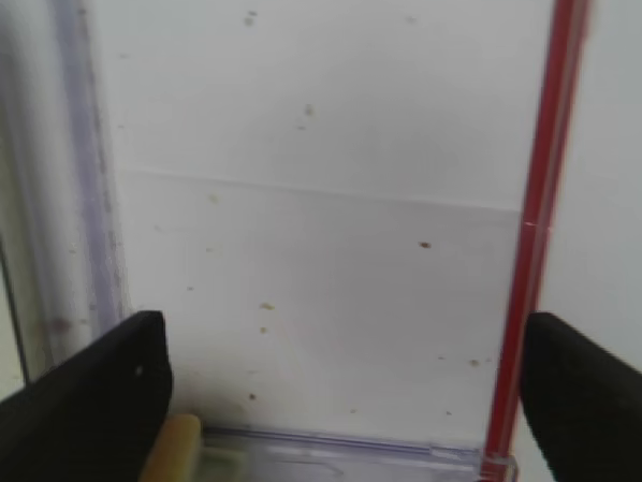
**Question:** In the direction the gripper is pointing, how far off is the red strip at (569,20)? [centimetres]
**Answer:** 8.3 centimeters

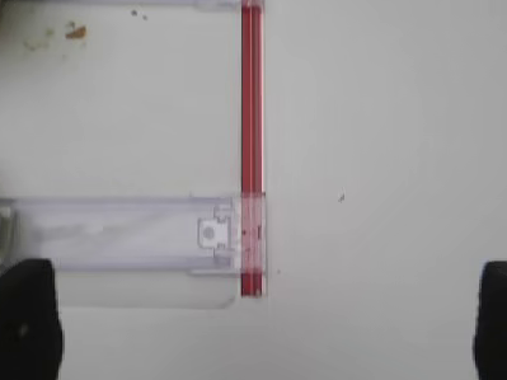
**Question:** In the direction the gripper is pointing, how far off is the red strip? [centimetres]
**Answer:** 22.9 centimeters

